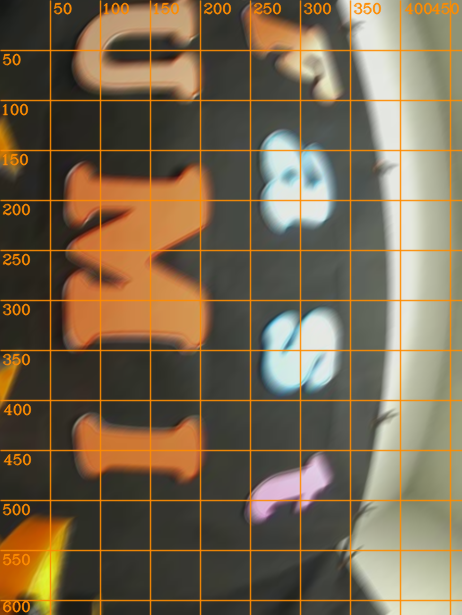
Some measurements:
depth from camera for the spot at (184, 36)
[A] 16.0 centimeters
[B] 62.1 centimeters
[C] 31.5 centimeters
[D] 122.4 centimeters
[B] 62.1 centimeters
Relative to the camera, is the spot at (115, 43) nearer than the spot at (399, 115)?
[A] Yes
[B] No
[A] Yes
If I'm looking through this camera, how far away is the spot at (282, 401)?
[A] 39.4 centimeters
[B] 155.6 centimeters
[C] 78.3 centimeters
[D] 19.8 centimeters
[C] 78.3 centimeters
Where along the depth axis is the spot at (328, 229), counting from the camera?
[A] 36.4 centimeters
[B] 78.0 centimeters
[B] 78.0 centimeters
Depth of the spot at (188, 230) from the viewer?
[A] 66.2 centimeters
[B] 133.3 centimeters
[A] 66.2 centimeters
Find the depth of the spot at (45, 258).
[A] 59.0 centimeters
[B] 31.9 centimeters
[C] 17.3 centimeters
[A] 59.0 centimeters
